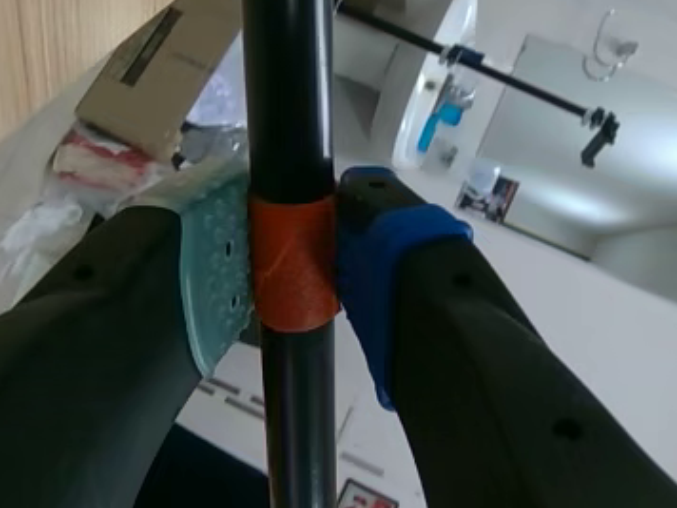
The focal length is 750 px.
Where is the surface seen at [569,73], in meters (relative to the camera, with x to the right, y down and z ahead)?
(0.726, -0.566, 2.267)

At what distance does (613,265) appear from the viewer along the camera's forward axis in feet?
7.38

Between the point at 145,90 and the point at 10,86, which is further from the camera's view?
the point at 145,90

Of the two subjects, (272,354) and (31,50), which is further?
(31,50)

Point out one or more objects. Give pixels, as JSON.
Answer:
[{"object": "orange-red band", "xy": [293, 297]}]

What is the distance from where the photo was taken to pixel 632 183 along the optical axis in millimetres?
2244

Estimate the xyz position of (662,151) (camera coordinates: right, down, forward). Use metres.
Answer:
(0.997, -0.314, 2.227)

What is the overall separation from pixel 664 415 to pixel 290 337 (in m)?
2.34

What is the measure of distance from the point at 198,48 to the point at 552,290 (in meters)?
1.26

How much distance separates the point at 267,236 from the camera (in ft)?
0.39

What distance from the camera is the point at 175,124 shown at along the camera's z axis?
68.84 inches

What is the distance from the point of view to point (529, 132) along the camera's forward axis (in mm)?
2288

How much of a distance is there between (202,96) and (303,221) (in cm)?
176.1

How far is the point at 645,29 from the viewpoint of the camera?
2217 mm

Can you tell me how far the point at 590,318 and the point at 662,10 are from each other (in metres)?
0.97

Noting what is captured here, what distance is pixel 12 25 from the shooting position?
0.27 m

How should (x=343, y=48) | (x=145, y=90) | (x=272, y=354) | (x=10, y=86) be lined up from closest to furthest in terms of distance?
(x=272, y=354), (x=10, y=86), (x=145, y=90), (x=343, y=48)

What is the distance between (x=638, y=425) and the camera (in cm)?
221.6
